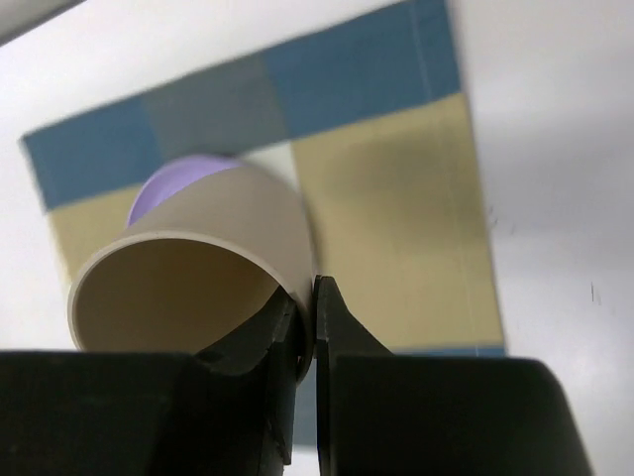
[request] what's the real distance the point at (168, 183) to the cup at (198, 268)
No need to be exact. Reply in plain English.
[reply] I'd say 22 centimeters.
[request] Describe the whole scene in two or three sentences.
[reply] A black gripper at the bottom of the view is at the rim of a beige cup, which is tilted so its open end shows. Behind the cup are a rounded purple item and a flat blue and tan rectangle. They are all over a pale, shiny surface.
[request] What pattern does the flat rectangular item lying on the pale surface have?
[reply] Large color blocks
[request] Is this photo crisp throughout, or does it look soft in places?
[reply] It looks soft and blurry in places, especially across the background.
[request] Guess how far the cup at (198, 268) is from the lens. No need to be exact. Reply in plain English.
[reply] Depth: 18 centimeters.
